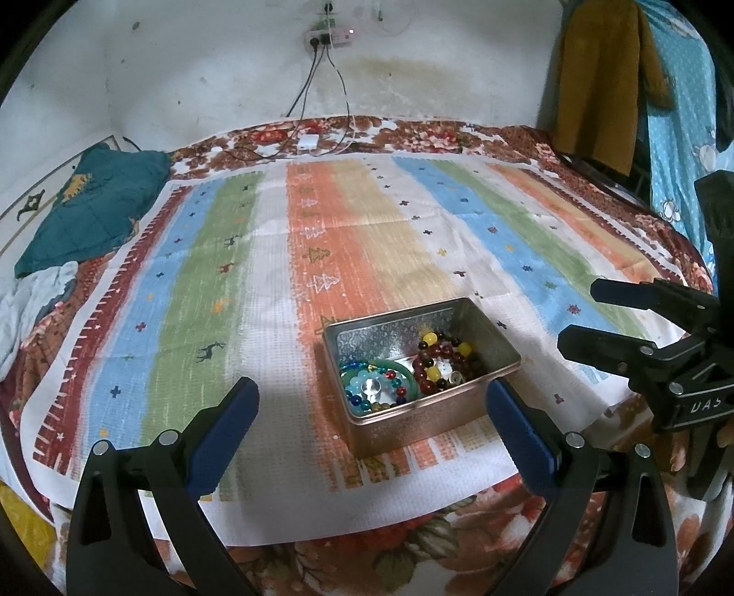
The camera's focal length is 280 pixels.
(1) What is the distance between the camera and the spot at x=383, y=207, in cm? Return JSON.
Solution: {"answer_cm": 53.6}
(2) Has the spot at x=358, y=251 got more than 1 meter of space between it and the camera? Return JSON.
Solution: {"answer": false}
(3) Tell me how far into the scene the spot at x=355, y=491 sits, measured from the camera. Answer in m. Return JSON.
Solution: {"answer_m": 0.183}
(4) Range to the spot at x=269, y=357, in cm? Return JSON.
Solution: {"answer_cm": 27.3}
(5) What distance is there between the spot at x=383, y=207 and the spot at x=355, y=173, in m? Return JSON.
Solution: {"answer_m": 0.213}
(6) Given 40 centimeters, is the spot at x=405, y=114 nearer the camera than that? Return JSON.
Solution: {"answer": false}
